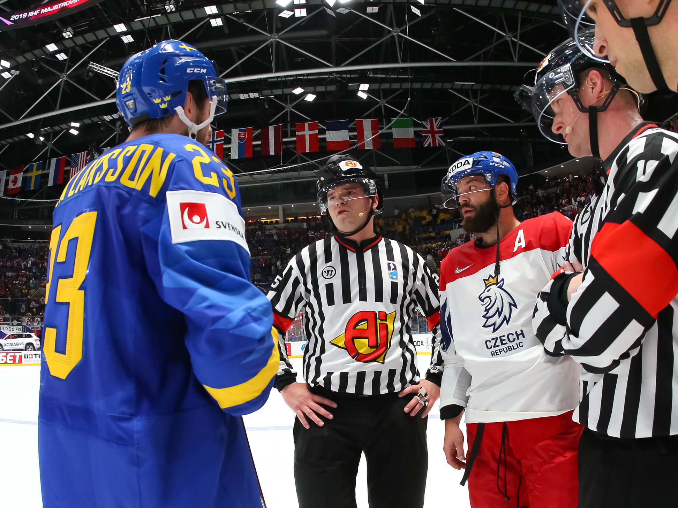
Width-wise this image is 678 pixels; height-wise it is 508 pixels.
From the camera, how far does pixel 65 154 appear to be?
1733 cm

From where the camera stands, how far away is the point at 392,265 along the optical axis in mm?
2177

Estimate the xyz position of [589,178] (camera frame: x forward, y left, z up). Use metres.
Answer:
(15.99, -8.56, 2.59)

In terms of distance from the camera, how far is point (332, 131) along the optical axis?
13571mm

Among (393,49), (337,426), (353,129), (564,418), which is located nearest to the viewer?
(564,418)

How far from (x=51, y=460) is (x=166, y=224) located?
1.87 ft

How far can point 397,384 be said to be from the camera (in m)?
1.97

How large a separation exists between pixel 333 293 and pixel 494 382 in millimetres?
774

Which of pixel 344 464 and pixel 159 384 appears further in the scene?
pixel 344 464

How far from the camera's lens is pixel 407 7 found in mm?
11370

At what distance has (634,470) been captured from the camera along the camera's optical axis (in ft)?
3.13

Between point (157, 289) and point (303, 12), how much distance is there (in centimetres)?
1177

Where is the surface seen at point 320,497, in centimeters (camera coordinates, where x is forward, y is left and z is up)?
(181, 7, -94)

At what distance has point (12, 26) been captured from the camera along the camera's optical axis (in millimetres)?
8291

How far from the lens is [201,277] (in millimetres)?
926

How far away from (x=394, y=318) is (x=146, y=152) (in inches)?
52.4

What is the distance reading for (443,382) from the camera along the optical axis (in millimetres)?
1924

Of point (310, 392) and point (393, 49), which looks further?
point (393, 49)

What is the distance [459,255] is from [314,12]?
10802 mm

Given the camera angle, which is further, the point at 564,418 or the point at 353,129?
the point at 353,129

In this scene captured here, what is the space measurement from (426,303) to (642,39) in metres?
1.65

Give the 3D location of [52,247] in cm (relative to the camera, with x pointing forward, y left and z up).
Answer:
(111, 68, 2)

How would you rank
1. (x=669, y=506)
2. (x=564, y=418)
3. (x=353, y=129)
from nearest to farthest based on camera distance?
(x=669, y=506), (x=564, y=418), (x=353, y=129)
